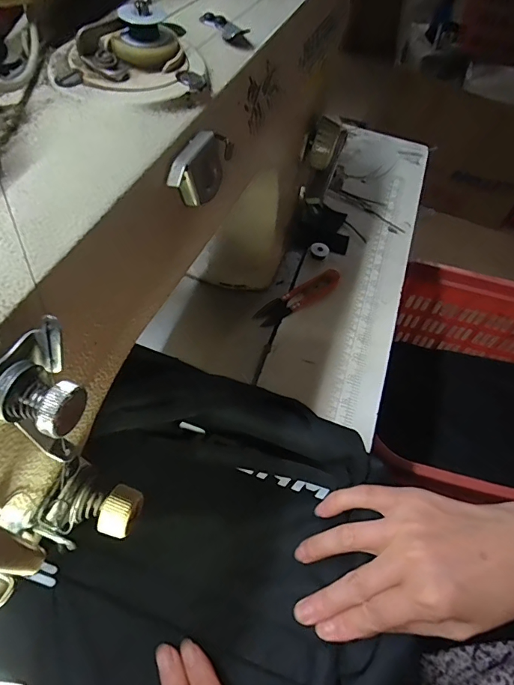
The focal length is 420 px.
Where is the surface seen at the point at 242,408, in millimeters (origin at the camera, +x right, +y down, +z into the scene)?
(-11, 48, 311)

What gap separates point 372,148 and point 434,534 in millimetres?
510

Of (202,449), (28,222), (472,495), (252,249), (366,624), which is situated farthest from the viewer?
(472,495)

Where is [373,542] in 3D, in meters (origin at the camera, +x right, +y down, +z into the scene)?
(0.072, 0.123, 0.262)

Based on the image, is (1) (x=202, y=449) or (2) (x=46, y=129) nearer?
(2) (x=46, y=129)

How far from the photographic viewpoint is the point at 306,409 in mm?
312

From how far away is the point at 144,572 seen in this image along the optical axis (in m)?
0.287

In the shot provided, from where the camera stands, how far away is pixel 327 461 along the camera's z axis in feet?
0.969

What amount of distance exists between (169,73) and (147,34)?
20 millimetres

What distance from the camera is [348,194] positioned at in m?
0.534

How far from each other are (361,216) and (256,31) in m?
0.305

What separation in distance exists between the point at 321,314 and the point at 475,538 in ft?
0.782

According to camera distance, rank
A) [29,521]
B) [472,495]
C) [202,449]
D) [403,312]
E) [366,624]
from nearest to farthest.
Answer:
[29,521] → [366,624] → [202,449] → [472,495] → [403,312]

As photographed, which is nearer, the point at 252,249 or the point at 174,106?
the point at 174,106

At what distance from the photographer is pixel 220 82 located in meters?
0.201

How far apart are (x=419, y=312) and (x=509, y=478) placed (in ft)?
1.166

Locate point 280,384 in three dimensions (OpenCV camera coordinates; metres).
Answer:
(0.021, 0.037, 0.378)

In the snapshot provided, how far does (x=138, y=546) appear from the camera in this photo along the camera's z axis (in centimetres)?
29.4

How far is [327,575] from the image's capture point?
29.1 cm

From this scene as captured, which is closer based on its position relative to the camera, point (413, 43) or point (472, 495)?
point (472, 495)

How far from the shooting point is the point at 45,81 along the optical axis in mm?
176

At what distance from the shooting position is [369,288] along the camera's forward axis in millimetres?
455

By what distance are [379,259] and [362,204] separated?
9.1cm
